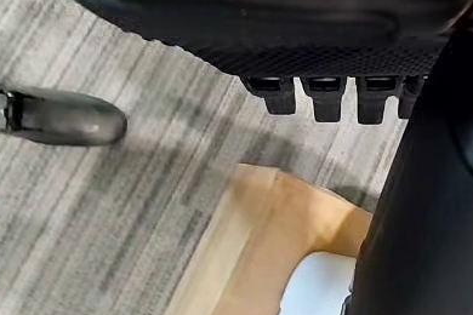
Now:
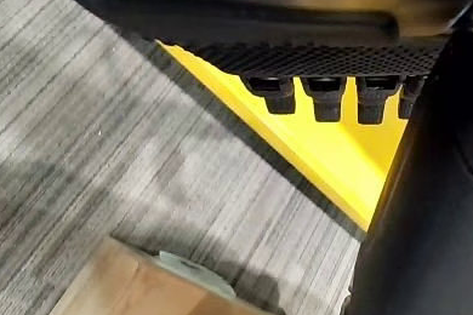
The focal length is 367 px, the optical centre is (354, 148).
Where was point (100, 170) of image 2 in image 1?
[221, 100]
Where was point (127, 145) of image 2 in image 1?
hidden
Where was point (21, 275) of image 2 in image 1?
[172, 203]
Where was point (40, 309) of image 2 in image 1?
[193, 233]
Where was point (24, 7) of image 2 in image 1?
out of view
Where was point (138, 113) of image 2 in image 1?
hidden
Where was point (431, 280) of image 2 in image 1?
on the gripper
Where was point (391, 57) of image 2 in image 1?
on the gripper
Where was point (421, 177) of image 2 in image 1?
on the gripper
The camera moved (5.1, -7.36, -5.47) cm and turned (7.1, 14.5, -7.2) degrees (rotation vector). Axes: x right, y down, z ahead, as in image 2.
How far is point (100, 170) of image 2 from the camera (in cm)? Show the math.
In image 1: (221, 100)
Lens distortion: small
Corrected for the turn = (221, 100) rotated by (-7.1, -14.5, 7.2) degrees = (111, 118)
Disparity in y = 118 - 170 = -52 px
Pixels from centre = 118 - 148 = -30 px
Depth = (focal length × move down - pixels from centre × move ahead) / disparity = (367 × (-7.36) - (-30) × (-5.47)) / (-52) = (-2701.12 - 164.1) / (-52) = -2865.22 / (-52) = 55.1 cm
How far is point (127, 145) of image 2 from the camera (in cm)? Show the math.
In image 1: hidden, so can't triangulate
Estimated depth ≈ 58.2 cm
